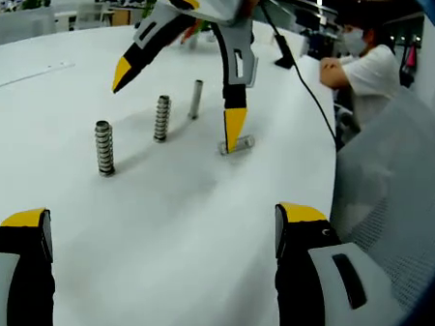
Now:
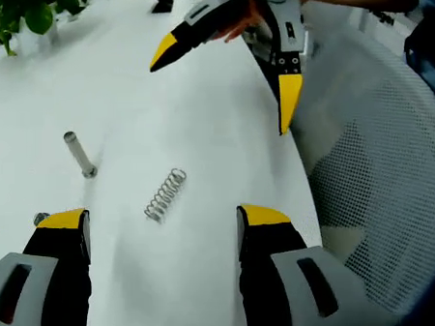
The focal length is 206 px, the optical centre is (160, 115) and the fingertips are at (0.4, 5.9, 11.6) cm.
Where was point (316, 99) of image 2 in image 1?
[362, 163]
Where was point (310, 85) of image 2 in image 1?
[361, 150]
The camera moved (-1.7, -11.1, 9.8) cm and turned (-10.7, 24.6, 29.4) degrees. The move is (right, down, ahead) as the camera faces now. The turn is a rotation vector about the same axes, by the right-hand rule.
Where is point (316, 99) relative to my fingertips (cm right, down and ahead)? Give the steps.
Same point in image 1: (362, 163)
Lens distortion: too large to triangulate
Depth by eye ~ 21.3 cm
Right of the camera ~ 20.5 cm
Down from the camera ~ -2.1 cm
From the fingertips = (right, down, depth) - fingertips = (20.5, -2.1, 21.3) - (0.4, 5.9, 11.6) = (20.1, -8.0, 9.7) cm
Between the fingers? no
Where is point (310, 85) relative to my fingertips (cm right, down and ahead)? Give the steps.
Same point in image 1: (361, 150)
Lens distortion: too large to triangulate
Depth by eye ~ 22.5 cm
Right of the camera ~ 20.6 cm
Down from the camera ~ -4.1 cm
From the fingertips = (right, down, depth) - fingertips = (20.6, -4.1, 22.5) - (0.4, 5.9, 11.6) = (20.2, -10.0, 10.9) cm
Between the fingers? no
